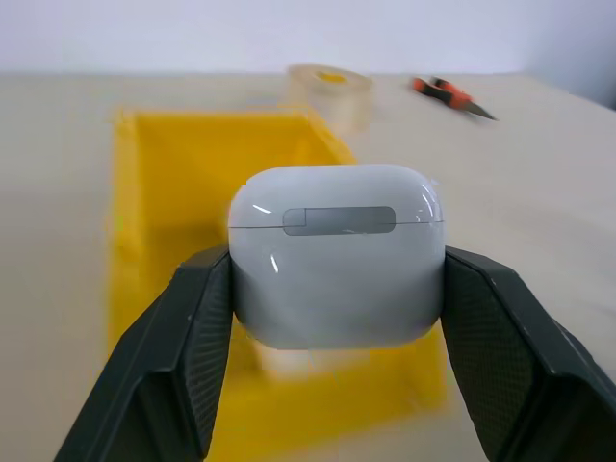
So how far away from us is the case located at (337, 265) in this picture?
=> 0.085 metres or so.
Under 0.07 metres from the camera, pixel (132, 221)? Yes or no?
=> no
